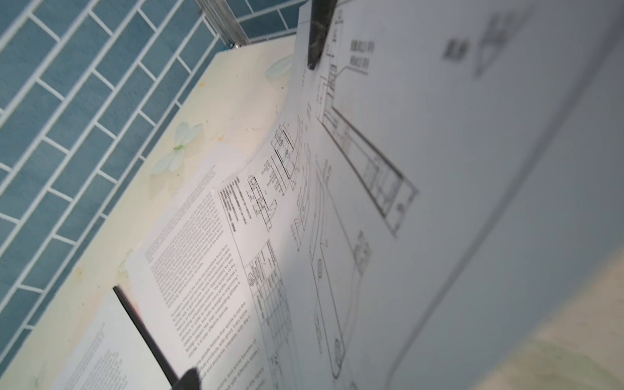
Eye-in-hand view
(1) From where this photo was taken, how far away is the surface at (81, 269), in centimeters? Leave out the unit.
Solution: 37.7
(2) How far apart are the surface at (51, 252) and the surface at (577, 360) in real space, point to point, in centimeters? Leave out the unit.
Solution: 62.6
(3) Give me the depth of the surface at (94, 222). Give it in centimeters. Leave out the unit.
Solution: 42.9
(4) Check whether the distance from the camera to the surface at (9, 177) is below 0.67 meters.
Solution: Yes
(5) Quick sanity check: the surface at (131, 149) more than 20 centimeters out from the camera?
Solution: Yes
